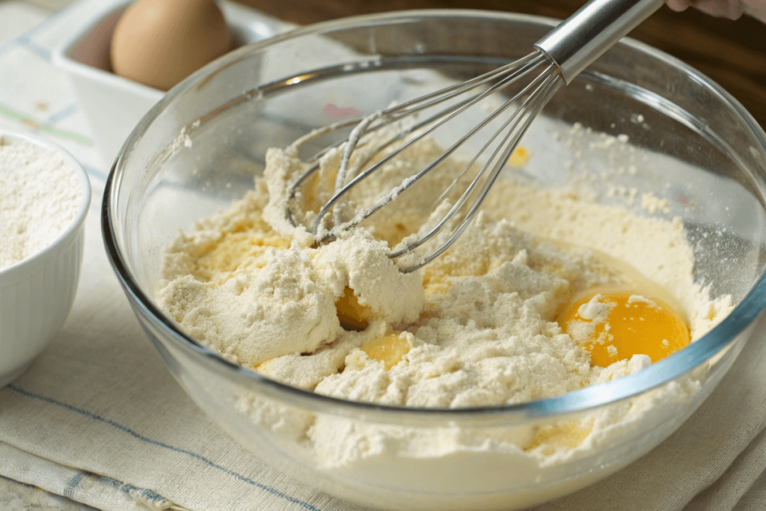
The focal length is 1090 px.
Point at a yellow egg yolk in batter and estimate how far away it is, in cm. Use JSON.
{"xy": [623, 325], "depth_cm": 35.4}
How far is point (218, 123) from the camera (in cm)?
40.2
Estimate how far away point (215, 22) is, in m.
0.453
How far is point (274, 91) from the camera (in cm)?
41.4
